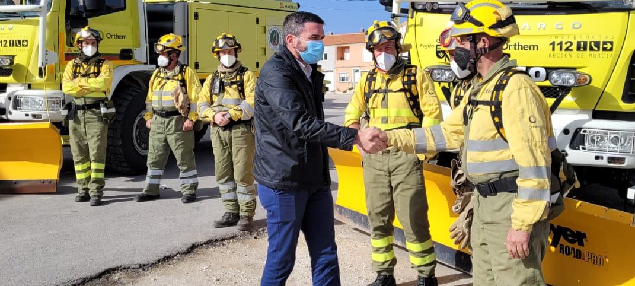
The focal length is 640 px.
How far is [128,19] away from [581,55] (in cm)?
618

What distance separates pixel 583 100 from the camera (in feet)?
14.7

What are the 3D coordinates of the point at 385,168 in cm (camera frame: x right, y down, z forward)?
(46, 17, 434)

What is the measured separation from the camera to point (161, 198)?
755 centimetres

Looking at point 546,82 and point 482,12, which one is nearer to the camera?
point 482,12

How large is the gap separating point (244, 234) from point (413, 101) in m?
2.33

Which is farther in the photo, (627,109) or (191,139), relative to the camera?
(191,139)

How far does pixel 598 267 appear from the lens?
3.72 metres

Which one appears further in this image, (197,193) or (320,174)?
(197,193)

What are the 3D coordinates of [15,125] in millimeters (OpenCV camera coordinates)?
(-3275, -194, 7230)

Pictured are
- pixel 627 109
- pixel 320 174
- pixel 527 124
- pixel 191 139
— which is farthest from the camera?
pixel 191 139

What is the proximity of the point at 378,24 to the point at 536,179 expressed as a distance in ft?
6.68

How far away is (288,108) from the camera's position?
3.34m

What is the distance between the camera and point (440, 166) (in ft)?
16.1

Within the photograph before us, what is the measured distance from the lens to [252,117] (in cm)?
625

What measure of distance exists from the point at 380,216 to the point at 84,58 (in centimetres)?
445

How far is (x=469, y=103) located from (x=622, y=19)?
82.3 inches

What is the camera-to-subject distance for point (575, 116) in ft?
14.8

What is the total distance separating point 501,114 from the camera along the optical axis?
2832 mm

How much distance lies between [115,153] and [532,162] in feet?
23.0

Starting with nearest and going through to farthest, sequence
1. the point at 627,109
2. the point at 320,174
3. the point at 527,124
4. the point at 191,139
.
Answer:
the point at 527,124 → the point at 320,174 → the point at 627,109 → the point at 191,139

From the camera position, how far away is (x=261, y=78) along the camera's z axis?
11.5ft

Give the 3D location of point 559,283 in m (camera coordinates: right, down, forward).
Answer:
(1.52, 0.88, 3.97)
